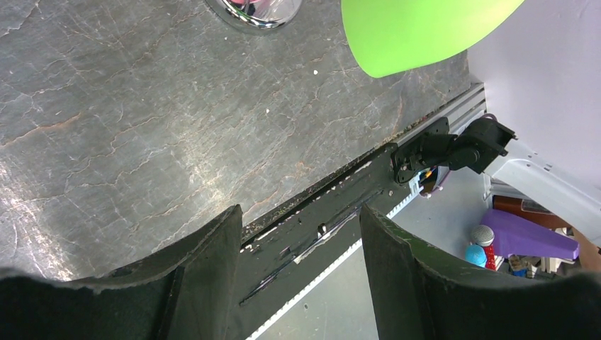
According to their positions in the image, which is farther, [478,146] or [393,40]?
[478,146]

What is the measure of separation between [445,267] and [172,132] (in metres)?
0.312

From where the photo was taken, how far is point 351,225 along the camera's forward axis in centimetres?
51.2

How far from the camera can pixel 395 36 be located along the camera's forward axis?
0.197 meters

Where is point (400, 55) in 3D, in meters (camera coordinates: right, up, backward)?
(0.064, 0.078, -0.207)

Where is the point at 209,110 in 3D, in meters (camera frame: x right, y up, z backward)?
(-0.109, 0.069, -0.347)

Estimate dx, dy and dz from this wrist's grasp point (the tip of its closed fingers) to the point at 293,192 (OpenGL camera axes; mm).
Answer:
(-16, -11, -283)

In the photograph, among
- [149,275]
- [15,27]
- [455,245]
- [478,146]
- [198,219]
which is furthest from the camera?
[455,245]

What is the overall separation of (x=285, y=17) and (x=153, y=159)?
235 mm

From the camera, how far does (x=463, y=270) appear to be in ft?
0.236

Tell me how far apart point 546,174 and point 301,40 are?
420 mm

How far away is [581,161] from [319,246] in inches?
26.37

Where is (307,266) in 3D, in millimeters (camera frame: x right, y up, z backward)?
(2, -142, -459)

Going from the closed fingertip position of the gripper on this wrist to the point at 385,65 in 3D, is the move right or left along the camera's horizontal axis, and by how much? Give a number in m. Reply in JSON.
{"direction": "right", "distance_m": 0.060}

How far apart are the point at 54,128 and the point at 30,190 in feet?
0.183

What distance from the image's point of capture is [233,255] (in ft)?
0.412

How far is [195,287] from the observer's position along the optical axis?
0.082 metres

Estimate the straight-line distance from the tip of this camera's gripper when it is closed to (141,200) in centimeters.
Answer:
23.3

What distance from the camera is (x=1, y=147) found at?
0.805 feet

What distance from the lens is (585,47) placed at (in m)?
0.605

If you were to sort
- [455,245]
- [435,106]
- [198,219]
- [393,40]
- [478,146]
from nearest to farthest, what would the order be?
[393,40], [198,219], [478,146], [435,106], [455,245]

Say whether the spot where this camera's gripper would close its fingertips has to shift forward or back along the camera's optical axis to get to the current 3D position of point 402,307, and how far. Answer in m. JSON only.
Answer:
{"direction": "back", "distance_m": 0.065}

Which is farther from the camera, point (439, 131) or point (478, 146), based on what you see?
point (439, 131)

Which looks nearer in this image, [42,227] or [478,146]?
[42,227]

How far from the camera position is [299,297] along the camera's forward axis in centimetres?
45.6

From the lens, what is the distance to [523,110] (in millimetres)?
734

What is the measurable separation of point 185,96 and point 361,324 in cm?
48.4
